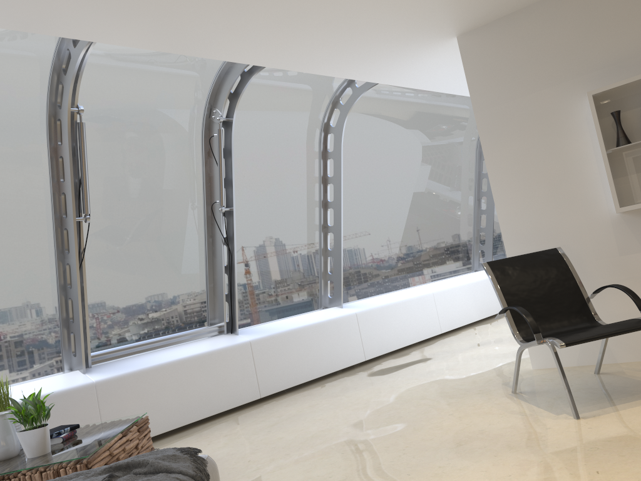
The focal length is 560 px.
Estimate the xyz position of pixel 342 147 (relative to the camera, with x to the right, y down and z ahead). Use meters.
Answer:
(0.25, -1.08, 6.48)

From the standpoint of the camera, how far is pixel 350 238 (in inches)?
282

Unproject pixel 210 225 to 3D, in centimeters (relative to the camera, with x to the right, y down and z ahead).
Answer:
(-113, -16, 567)

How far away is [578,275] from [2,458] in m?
4.13

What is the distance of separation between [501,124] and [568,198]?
83 cm

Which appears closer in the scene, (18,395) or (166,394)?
(18,395)

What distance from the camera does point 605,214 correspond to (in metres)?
4.24

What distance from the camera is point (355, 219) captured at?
7.20m

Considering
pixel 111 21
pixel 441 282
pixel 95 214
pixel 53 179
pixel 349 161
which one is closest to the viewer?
pixel 111 21

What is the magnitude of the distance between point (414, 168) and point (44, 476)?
6230mm

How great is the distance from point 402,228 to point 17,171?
500cm

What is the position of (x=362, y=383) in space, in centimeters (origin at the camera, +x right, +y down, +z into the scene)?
(41, 141, 547)

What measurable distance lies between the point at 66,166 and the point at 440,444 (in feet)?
11.5

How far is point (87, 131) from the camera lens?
479cm

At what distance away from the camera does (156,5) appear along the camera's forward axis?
11.2 ft

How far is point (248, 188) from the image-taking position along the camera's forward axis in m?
6.00

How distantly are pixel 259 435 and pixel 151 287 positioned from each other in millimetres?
1896

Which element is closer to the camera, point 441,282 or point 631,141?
point 631,141

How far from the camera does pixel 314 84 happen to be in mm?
6065

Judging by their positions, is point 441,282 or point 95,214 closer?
point 95,214

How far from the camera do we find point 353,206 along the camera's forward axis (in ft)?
23.5

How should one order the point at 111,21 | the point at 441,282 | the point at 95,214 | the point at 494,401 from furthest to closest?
the point at 441,282 → the point at 95,214 → the point at 494,401 → the point at 111,21

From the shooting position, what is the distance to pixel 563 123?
4372 millimetres
